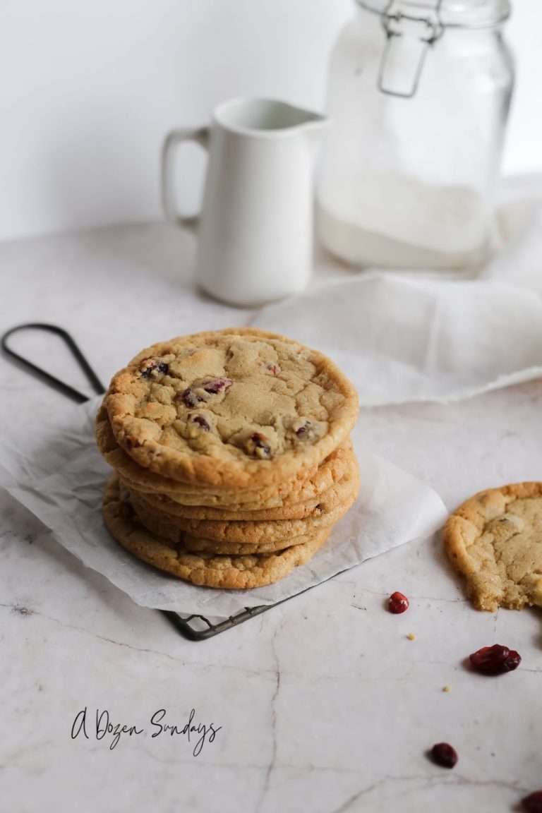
Give your best guess for how wide the white ceramic pitcher is. [mm]
75 mm
how wide the pitcher handle is? [mm]
26 mm
Planning a pinch grasp: is the stack of cookie near (227, 455) narrower than the 50 mm finger gap?
No
